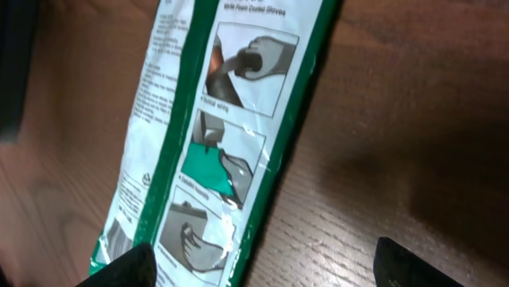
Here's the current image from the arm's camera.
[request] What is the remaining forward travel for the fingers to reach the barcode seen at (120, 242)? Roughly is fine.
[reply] ~9 centimetres.
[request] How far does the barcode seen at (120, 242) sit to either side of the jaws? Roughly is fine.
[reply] 10 centimetres to the left.
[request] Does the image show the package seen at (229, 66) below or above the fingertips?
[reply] Above.
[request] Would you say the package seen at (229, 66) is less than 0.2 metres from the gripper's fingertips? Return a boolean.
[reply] True
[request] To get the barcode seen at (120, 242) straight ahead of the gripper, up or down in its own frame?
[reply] Down.
